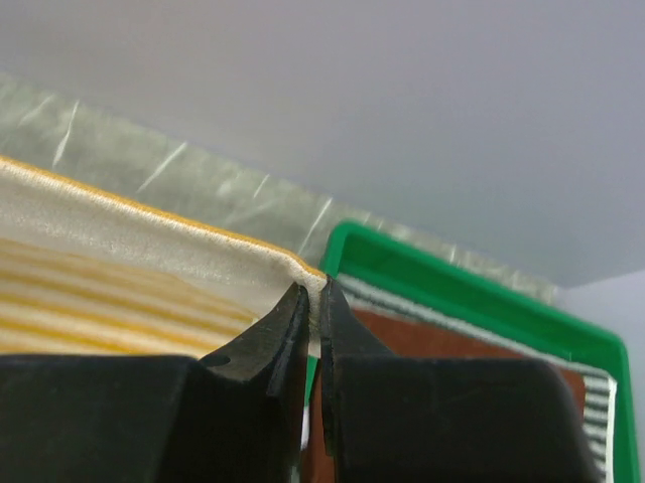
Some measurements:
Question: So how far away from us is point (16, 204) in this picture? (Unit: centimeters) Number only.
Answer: 12.9

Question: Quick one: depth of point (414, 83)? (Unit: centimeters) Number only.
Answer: 26.1

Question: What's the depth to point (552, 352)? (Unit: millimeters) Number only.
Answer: 461

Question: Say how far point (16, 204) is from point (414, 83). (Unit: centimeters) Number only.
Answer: 22.7

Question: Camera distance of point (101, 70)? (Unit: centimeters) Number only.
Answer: 29.9

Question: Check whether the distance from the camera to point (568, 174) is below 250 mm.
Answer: no

